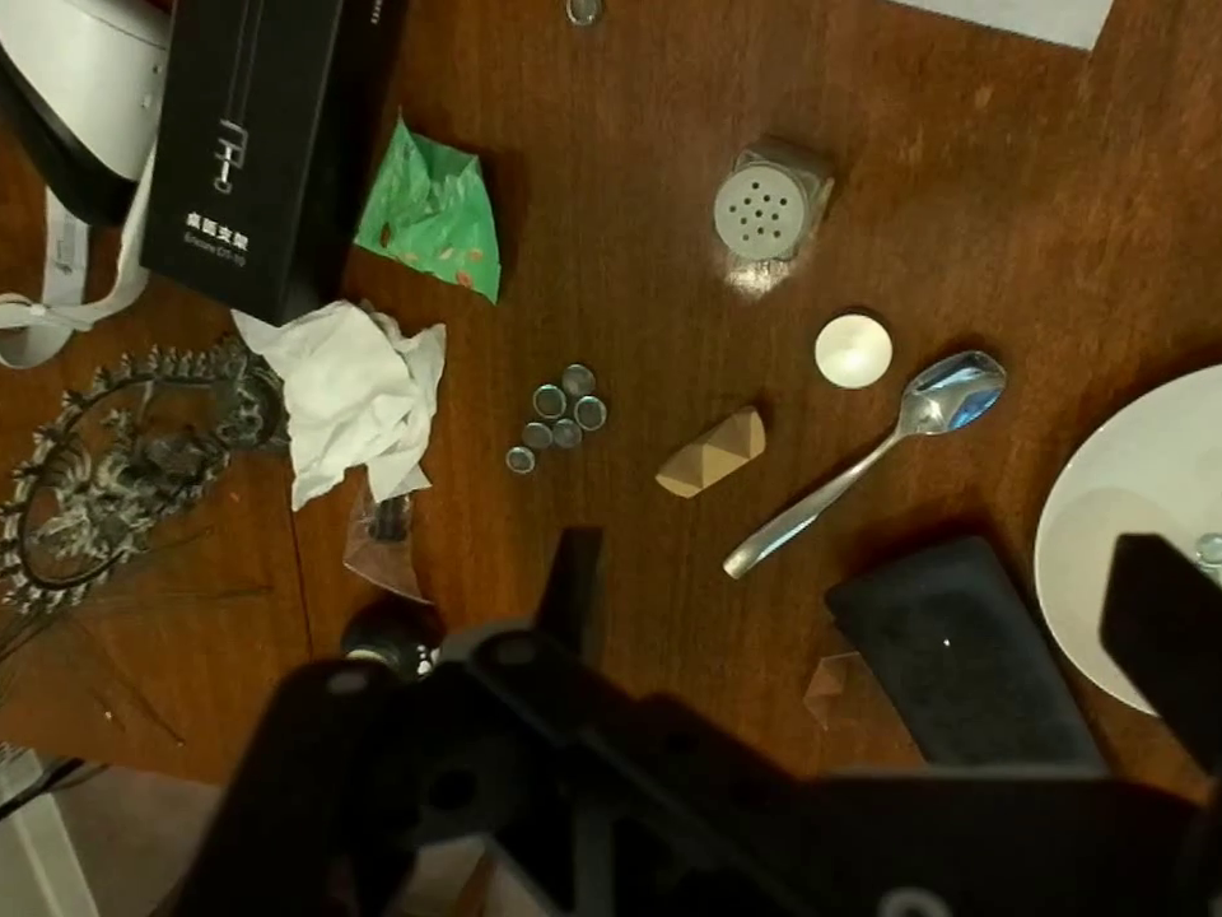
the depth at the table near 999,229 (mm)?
Roughly 482mm from the viewpoint.
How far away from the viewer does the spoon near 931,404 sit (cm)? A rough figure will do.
Somewhere near 50cm.
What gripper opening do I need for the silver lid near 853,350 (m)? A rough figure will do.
0.04m
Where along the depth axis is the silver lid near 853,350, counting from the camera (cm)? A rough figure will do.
The depth is 51cm.
